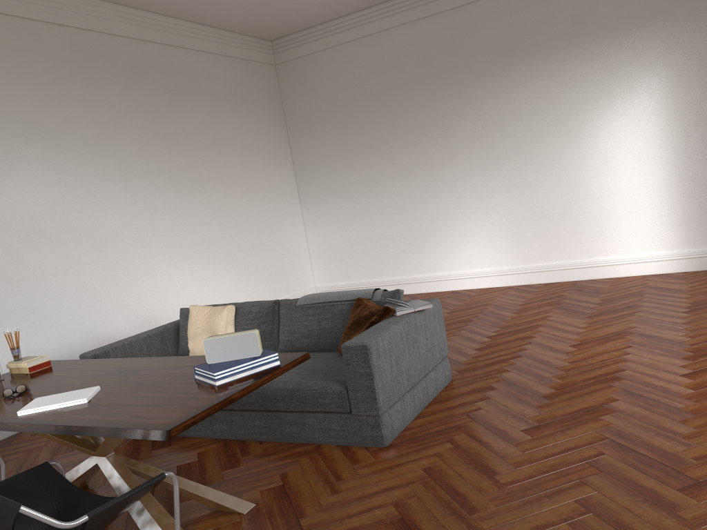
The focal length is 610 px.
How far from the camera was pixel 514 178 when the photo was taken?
7.87 metres

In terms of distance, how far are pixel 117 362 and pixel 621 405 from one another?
3.07m

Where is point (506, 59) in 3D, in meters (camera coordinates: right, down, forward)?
(1.91, -2.74, 7.64)

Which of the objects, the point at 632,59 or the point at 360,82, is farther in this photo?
the point at 360,82

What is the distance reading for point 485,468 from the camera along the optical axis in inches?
125

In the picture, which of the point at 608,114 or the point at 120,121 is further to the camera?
the point at 608,114

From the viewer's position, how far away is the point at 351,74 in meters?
8.66

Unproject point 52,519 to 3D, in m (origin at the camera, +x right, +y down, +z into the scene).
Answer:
(-0.97, 0.78, 1.98)

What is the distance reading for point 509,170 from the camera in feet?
25.9

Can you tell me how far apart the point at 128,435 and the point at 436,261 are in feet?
21.6

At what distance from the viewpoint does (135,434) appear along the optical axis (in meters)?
2.39

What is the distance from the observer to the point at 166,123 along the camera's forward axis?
23.5ft

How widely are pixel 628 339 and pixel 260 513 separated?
131 inches

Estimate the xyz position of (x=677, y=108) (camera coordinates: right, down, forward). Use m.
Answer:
(3.65, -1.91, 6.89)

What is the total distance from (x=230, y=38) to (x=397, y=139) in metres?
2.64

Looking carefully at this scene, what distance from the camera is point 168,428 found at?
2325 millimetres

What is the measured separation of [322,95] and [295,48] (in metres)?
0.79

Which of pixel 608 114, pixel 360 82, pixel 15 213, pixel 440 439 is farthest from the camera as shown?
pixel 360 82

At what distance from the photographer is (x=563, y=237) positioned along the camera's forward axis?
7738mm

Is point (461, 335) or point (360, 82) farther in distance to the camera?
point (360, 82)

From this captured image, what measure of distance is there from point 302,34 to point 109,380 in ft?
22.6

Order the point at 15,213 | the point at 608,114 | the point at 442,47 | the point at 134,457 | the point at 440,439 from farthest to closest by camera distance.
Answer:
the point at 442,47, the point at 608,114, the point at 15,213, the point at 134,457, the point at 440,439

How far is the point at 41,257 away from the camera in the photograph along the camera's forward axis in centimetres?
565
